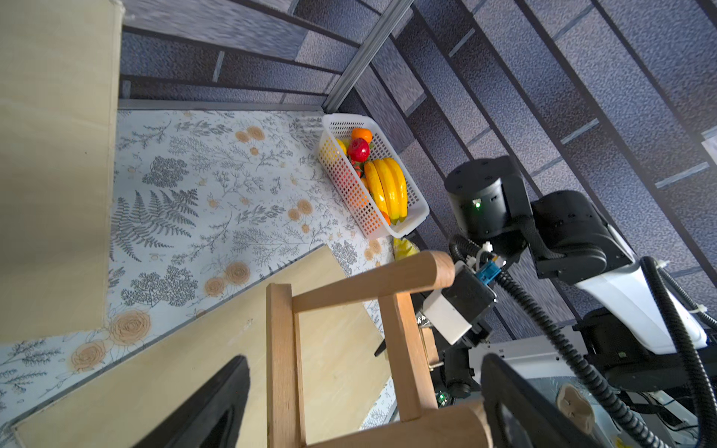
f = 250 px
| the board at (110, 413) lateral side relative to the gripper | Left. |
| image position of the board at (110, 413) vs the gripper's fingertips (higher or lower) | Lower. |
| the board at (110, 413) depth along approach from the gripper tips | 9.9 cm. |
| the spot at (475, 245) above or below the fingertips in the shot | Above. |
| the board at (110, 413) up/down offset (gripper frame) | Down by 21.7 cm. |
